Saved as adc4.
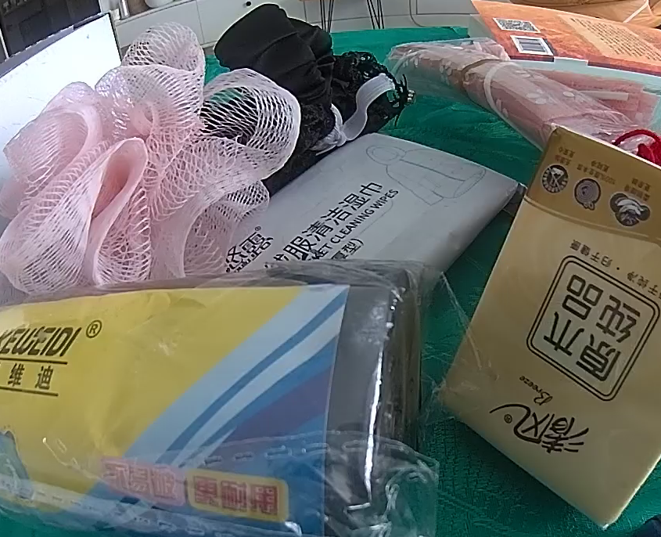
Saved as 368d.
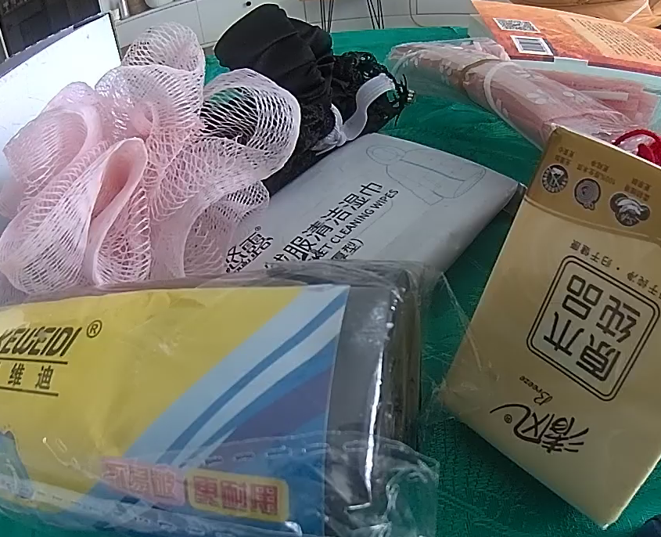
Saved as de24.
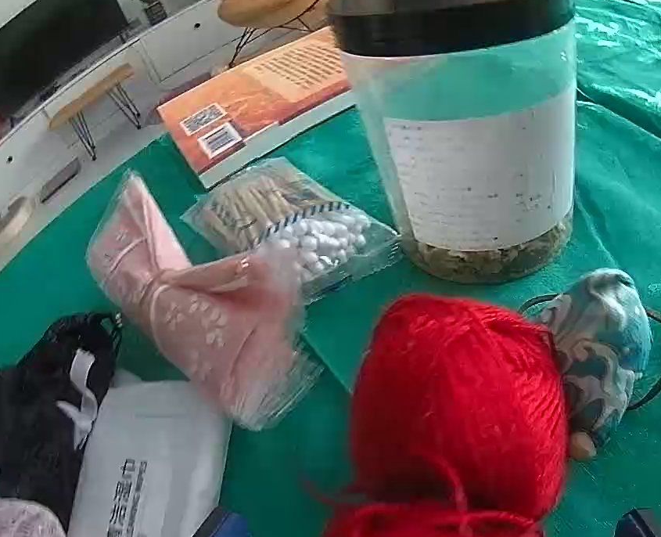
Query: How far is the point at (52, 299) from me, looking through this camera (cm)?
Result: 29.5 cm.
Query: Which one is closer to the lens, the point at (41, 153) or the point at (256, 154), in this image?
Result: The point at (256, 154).
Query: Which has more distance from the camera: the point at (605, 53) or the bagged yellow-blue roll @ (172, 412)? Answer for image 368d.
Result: The point at (605, 53).
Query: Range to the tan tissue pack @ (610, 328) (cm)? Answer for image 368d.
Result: 8.4 cm.
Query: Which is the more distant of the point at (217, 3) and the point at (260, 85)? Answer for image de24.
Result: The point at (217, 3).
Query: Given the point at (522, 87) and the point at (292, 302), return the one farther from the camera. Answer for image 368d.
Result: The point at (522, 87).
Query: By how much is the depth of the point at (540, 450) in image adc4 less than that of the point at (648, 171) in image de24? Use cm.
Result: 8.3 cm.
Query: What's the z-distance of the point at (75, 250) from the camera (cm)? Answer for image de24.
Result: 32.8 cm.
